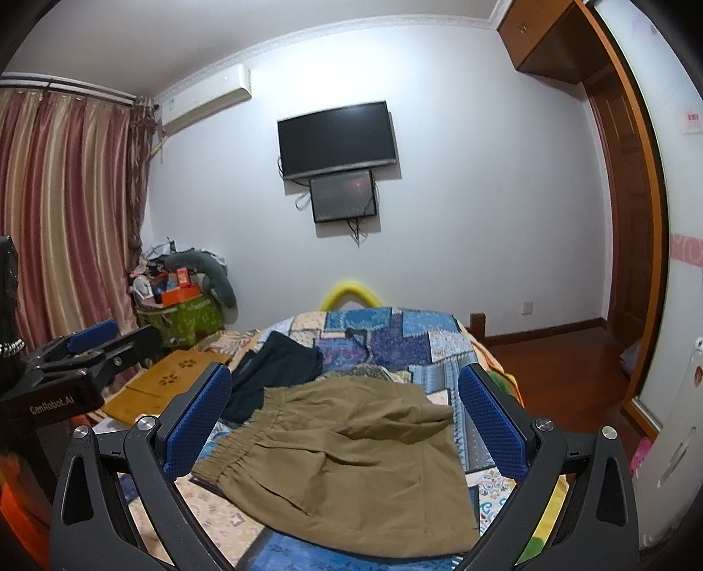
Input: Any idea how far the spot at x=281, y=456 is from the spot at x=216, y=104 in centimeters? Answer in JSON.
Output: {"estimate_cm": 222}
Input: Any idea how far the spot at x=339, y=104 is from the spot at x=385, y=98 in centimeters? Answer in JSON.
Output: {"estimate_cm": 30}
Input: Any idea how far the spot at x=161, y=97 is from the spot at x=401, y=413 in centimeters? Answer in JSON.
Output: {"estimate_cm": 286}
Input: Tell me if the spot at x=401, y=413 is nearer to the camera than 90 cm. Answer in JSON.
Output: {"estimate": true}
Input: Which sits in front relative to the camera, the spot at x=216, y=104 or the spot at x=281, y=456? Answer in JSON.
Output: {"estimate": "spot at x=281, y=456"}
